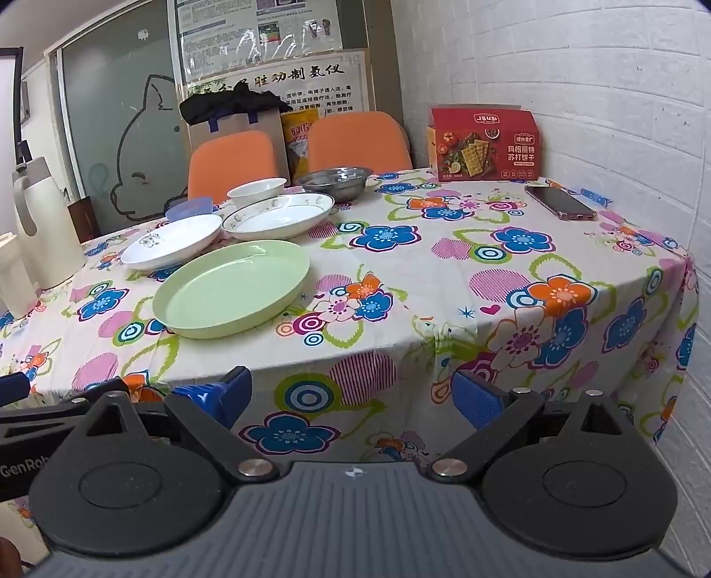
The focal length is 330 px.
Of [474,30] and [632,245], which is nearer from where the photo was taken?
[632,245]

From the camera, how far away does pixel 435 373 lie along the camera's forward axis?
0.266m

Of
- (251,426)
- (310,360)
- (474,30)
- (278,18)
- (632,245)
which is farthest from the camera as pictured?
(278,18)

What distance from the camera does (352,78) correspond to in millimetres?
1368

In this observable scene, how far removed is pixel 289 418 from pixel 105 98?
1.951 metres

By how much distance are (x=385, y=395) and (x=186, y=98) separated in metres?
1.678

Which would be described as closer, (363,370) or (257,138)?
(363,370)

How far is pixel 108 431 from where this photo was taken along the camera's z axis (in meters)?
0.064

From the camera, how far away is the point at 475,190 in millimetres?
574

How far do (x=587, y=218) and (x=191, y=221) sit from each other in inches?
25.96

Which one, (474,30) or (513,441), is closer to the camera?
(513,441)

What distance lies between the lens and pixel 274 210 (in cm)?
55.1

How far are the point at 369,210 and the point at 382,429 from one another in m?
0.341

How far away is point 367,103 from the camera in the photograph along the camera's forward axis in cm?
145.2

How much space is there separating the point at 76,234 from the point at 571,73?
40.57 inches

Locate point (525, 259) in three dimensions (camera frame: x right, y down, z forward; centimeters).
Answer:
(18.8, -3.4, 33.3)

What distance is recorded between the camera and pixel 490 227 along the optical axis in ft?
1.369

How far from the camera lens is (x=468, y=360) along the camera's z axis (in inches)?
10.39

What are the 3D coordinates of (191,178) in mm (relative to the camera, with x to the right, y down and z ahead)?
(-602, -408, 1064)

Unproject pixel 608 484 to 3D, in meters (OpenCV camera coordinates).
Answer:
(0.047, 0.036, 0.040)

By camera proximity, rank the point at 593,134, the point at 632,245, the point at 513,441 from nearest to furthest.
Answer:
the point at 513,441
the point at 632,245
the point at 593,134

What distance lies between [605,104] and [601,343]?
409 mm

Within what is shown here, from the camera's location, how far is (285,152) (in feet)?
4.379
